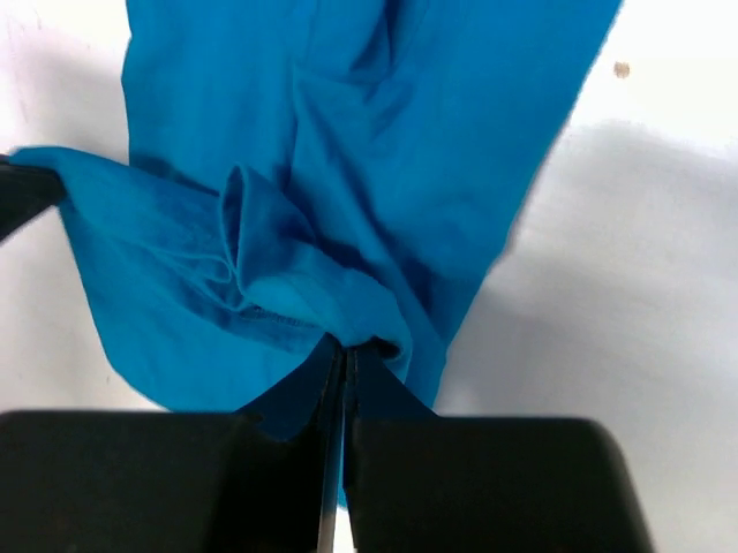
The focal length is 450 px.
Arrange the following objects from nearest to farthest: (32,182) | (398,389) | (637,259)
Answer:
(398,389)
(637,259)
(32,182)

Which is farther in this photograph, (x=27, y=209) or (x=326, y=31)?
(x=27, y=209)

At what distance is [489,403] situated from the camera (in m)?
0.20

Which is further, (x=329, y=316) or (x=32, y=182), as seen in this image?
(x=32, y=182)

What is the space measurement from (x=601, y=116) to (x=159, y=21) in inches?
8.11

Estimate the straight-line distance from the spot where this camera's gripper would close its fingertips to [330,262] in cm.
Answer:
2.6

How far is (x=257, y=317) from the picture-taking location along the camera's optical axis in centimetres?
20.3

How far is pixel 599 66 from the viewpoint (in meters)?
0.15

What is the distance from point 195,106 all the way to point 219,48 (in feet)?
0.10

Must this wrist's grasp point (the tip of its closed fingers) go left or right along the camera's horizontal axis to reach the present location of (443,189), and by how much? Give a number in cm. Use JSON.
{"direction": "right", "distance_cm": 3.4}

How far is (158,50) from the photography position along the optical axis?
22.3cm

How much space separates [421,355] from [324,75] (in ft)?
0.39

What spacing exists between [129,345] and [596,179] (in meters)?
0.26

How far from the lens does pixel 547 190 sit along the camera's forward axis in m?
0.17

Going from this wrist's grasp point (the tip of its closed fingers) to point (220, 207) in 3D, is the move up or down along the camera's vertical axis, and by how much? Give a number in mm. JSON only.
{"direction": "up", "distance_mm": 46}

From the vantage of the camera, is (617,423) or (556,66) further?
(617,423)

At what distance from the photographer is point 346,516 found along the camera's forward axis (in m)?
0.07

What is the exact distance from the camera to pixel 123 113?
0.25 m

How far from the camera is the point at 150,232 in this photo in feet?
0.65

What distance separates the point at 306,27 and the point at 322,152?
0.05 m

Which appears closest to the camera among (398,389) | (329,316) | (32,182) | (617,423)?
(398,389)

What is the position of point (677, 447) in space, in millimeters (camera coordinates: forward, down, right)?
(172, 63, 119)

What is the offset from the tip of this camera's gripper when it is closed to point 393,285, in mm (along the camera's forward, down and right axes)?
(27, -16, 16)

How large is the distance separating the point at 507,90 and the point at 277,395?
0.428 feet

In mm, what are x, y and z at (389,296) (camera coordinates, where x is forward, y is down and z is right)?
(152, 4, 7)

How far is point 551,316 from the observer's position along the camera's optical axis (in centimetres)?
17.9

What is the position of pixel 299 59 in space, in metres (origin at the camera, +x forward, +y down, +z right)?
(0.184, -0.092, -0.029)
